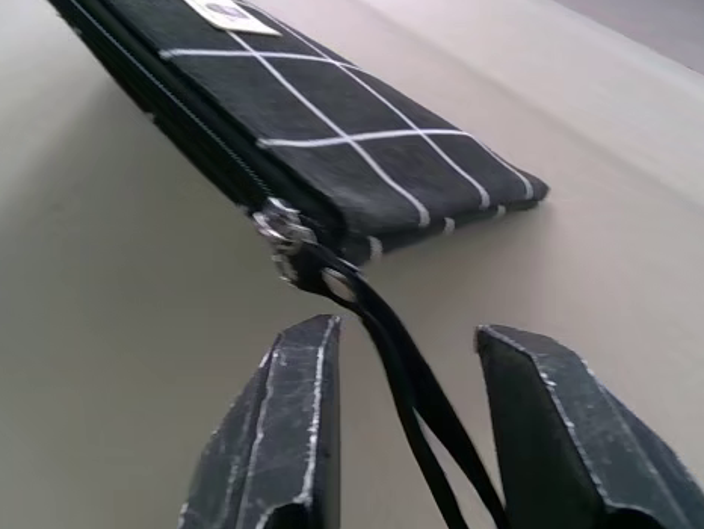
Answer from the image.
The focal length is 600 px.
Question: the depth at the small metal slider? Use cm. Just the number.
Answer: 10.6

Question: Is the spot at pixel [115, 14] less than 20cm out from the lens? Return a boolean.
Answer: true

